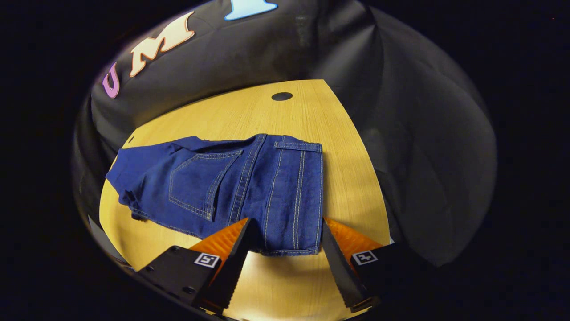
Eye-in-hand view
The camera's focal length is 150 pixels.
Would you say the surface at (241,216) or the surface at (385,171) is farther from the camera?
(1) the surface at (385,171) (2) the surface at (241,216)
1

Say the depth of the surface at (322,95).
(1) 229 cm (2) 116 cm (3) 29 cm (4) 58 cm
3

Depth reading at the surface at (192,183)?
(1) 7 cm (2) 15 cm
2

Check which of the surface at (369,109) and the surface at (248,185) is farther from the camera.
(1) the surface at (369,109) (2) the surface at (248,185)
1

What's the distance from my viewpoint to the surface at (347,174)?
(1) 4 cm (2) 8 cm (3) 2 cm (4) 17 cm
4

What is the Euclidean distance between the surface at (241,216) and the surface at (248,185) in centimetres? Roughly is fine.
4 cm

